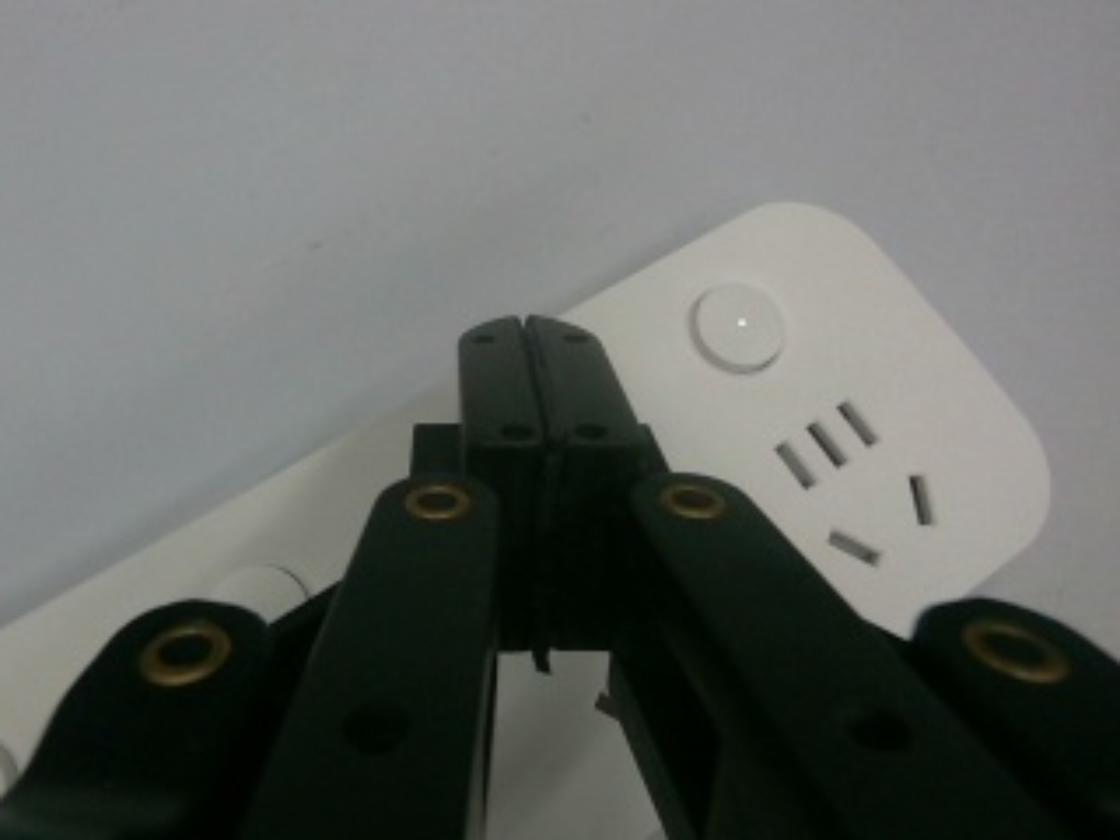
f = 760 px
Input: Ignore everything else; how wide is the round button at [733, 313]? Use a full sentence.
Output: The physical width of the round button at [733, 313] comes out to 14 millimeters.
